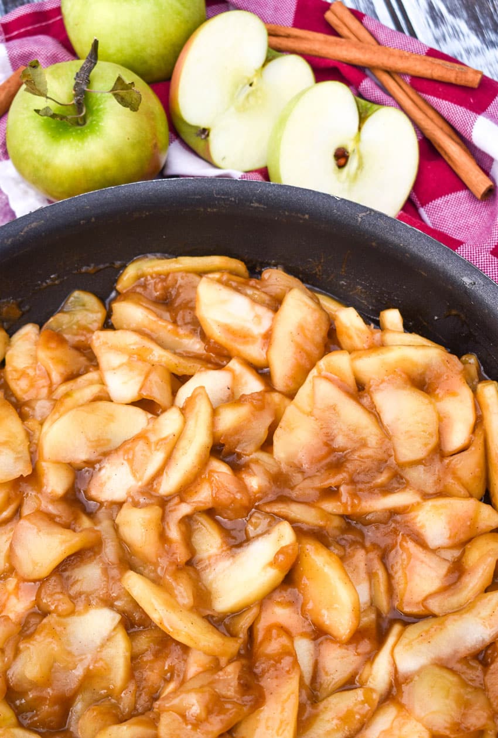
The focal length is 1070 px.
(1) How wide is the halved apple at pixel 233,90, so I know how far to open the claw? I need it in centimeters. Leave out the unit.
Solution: 7.1
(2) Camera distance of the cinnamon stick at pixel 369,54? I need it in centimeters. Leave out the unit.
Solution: 50.5
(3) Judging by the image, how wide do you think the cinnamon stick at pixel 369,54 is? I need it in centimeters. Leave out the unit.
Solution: 1.1
